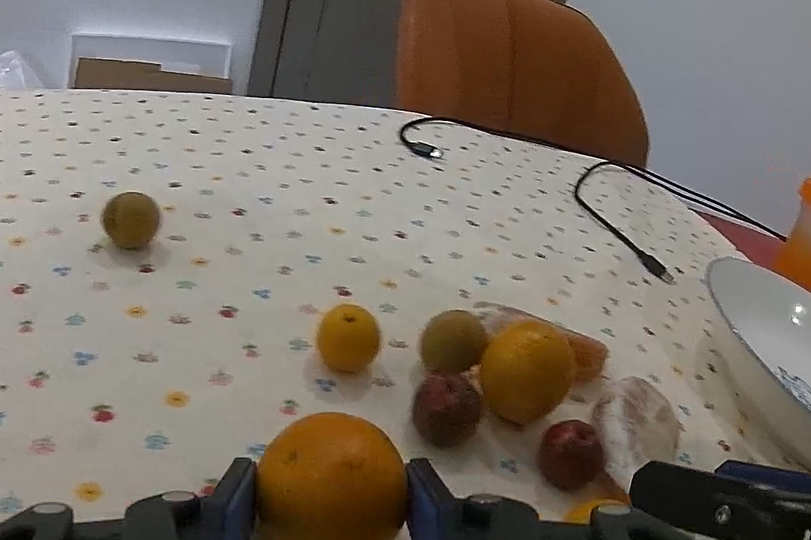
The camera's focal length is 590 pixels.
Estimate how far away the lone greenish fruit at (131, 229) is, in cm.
26.6
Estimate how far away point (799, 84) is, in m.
0.77
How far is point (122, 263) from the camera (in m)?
0.25
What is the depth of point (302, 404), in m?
0.20
